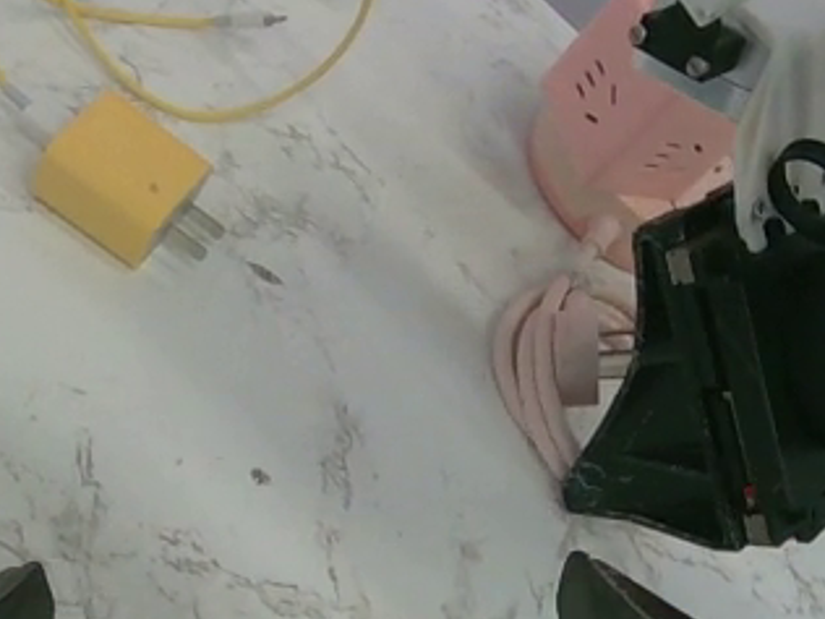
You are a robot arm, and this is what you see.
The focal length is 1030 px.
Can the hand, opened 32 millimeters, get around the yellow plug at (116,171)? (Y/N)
N.
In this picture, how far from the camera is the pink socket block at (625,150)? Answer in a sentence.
Along the camera's viewing axis, the pink socket block at (625,150) is 399 millimeters out.
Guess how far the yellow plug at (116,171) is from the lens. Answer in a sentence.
The yellow plug at (116,171) appears at a camera distance of 318 millimeters.
